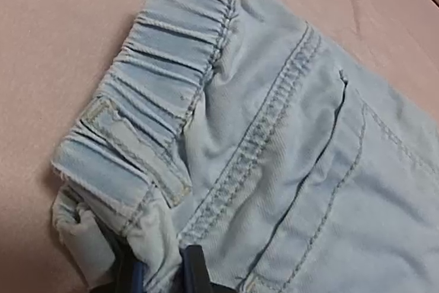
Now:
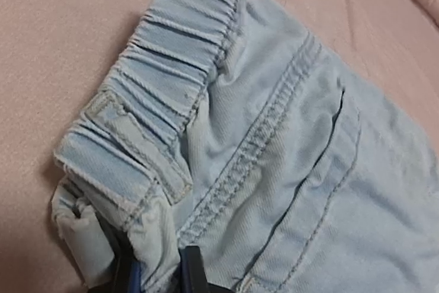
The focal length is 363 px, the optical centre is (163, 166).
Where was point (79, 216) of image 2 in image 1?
[78, 221]
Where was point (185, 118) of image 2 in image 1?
[182, 120]
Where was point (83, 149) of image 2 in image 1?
[80, 156]
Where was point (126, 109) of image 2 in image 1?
[121, 114]
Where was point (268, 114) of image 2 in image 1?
[266, 112]
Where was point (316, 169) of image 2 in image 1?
[318, 165]
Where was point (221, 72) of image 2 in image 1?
[217, 71]
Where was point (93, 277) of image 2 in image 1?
[95, 279]
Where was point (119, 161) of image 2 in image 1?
[116, 166]
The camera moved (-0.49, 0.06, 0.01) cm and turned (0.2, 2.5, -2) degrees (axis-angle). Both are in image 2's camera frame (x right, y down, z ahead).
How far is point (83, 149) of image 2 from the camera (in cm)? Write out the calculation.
In image 1: (80, 156)
Lens distortion: small
Corrected for the turn = (80, 156) rotated by (-0.2, -2.5, 2) degrees = (64, 154)
Disparity in x = 64 - 83 = -19 px
Pixels from centre = 64 - 163 = -99 px
Depth = (focal length * move right - pixels from centre * move ahead) / disparity = (363 * (-0.49) - (-99) * 0.01) / (-19) = (-177.87 - (-0.99)) / (-19) = -176.88 / (-19) = 9.3 cm
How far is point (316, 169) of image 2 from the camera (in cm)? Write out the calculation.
In image 1: (318, 165)
Lens distortion: too large to triangulate
Depth: about 13.0 cm
